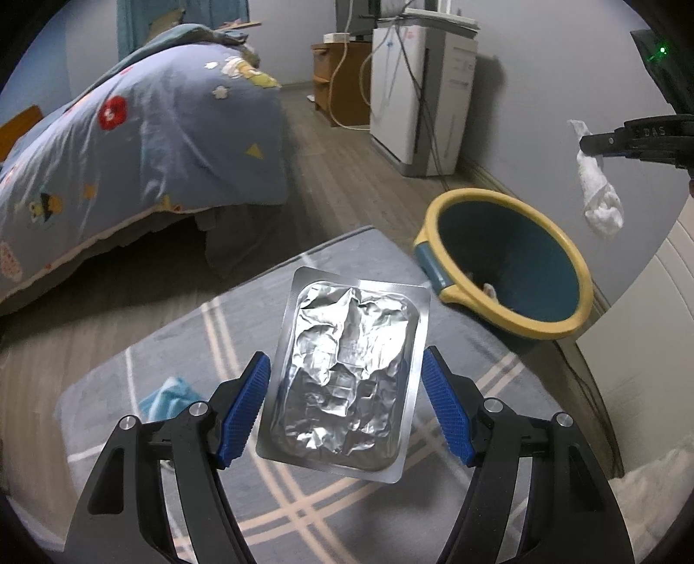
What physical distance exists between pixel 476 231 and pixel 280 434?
427 millimetres

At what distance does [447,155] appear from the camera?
0.865 meters

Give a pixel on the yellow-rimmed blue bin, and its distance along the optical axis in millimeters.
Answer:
[560, 334], 211 millimeters

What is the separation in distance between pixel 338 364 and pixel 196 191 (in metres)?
0.466

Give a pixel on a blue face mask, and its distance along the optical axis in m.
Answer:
(169,393), 0.171 m

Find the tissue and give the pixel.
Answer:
(601, 200)

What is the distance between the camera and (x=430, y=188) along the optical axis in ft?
2.833

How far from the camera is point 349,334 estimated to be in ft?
0.378

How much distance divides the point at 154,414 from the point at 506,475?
237 mm

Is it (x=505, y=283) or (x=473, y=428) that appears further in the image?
(x=505, y=283)

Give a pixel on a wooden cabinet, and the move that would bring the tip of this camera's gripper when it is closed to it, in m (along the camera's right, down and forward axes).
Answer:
(343, 83), offset (-0.021, -1.074, 0.947)

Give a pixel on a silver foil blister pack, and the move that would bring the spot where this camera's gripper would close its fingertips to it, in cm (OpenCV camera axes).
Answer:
[343,382], offset (-0.2, 0.5, -2.5)

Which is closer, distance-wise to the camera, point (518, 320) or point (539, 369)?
point (518, 320)

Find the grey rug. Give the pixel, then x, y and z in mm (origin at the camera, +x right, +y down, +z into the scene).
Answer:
[304, 512], at (-34, 179, 153)

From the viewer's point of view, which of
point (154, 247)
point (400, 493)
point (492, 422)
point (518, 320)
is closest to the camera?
point (492, 422)

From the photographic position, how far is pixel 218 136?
0.384m

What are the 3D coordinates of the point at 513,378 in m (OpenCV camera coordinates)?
(0.162, 0.090, 0.213)

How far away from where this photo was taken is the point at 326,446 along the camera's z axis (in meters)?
0.098

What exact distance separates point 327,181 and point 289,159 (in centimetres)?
26.5

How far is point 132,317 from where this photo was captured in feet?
1.691

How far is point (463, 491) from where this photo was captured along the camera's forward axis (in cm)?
15.7

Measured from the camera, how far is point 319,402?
0.340ft

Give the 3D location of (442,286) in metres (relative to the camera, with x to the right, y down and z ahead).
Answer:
(0.097, 0.000, 0.261)
